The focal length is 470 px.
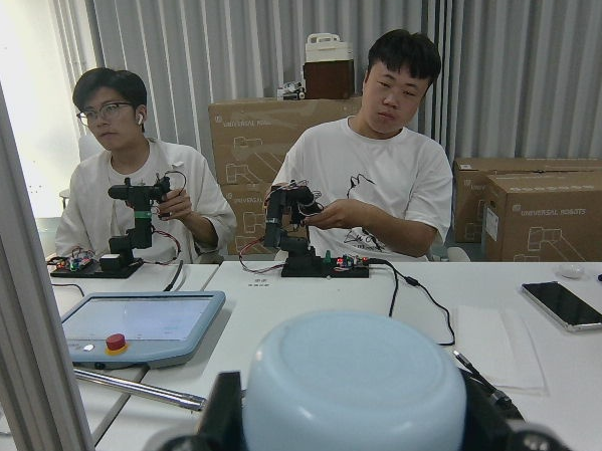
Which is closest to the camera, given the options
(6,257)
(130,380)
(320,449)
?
(320,449)

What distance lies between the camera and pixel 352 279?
102.5 centimetres

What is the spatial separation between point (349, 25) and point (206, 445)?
10.178 feet

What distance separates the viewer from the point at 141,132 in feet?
4.745

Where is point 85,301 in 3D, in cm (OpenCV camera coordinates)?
(-42.9, 15.2, 93.7)

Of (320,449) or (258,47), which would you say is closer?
(320,449)

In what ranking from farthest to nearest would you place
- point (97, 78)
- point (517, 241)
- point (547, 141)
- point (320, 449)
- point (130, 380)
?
point (547, 141) > point (517, 241) > point (97, 78) > point (130, 380) > point (320, 449)

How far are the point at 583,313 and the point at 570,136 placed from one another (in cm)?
270.8

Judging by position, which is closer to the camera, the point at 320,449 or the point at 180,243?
the point at 320,449

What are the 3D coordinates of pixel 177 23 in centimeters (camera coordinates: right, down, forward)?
(-80.9, -132.3, 306.5)

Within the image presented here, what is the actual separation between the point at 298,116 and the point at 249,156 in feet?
1.260

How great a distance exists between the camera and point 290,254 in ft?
3.523

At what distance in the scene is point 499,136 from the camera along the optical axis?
123.88 inches

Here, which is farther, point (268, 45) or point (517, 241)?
point (268, 45)

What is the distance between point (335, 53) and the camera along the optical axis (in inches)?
105.74

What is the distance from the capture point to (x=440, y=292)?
0.948 meters

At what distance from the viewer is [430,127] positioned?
10.352ft

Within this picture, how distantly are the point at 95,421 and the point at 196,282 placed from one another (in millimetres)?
428

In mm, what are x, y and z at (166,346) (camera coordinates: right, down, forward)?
(-220, 197, 766)

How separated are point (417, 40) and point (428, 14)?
1.898 meters

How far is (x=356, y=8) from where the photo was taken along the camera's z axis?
2907 millimetres

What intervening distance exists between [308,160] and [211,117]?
1.484 meters

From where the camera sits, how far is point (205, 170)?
152.1 cm
